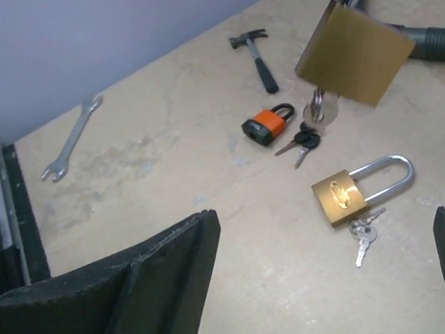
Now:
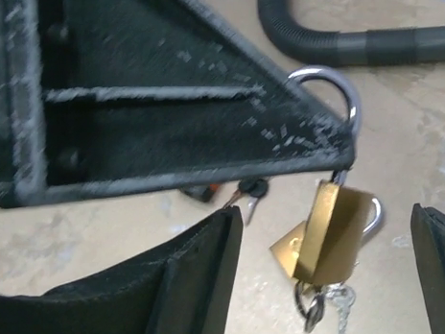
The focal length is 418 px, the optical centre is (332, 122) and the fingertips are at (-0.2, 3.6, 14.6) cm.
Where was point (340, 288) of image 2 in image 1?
[365, 226]
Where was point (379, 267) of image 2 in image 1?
[401, 217]
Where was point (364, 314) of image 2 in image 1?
[382, 250]
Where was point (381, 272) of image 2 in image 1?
[402, 221]
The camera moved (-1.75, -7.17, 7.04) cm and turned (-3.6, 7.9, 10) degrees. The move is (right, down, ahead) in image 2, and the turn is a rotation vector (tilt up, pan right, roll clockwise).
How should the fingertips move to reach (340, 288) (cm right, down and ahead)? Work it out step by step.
Match in image 1: (365, 226)
Lens distortion: small
With the camera's turn undone = (365, 226) rotated by (3.6, -7.9, -10) degrees = (322, 196)
Disparity in y = 196 - 288 = -92 px
Pixels from centre = 196 - 122 = 74 px
Depth = (focal length * move down - pixels from centre * move ahead) / disparity = (418 * (-7.17) - 74 * 7.04) / (-92) = (-2997.06 - 520.96) / (-92) = -3518.02 / (-92) = 38.2 cm
Right of the camera = (x - centre x) * depth / focal length = (340 - 332) * 38.2 / 418 = 0.7 cm
Down from the camera = (y - centre y) * depth / focal length = (288 - 122) * 38.2 / 418 = 15.2 cm
From the fingertips = (right, down, depth) - fingertips = (0.7, 15.2, 38.2) - (-0.2, 3.6, 14.6) = (0.9, 11.6, 23.6) cm
Between the fingers? no
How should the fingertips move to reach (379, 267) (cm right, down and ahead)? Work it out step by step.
Match in image 1: (401, 217)
Lens distortion: small
With the camera's turn undone = (401, 217) rotated by (3.6, -7.9, -10) degrees = (355, 181)
Disparity in y = 181 - 267 = -86 px
Pixels from centre = 181 - 122 = 59 px
Depth = (focal length * move down - pixels from centre * move ahead) / disparity = (418 * (-7.17) - 59 * 7.04) / (-86) = (-2997.06 - 415.36) / (-86) = -3412.42 / (-86) = 39.7 cm
Right of the camera = (x - centre x) * depth / focal length = (379 - 332) * 39.7 / 418 = 4.5 cm
Down from the camera = (y - centre y) * depth / focal length = (267 - 122) * 39.7 / 418 = 13.8 cm
From the fingertips = (right, down, depth) - fingertips = (4.5, 13.8, 39.7) - (-0.2, 3.6, 14.6) = (4.7, 10.2, 25.1) cm
Between the fingers? no
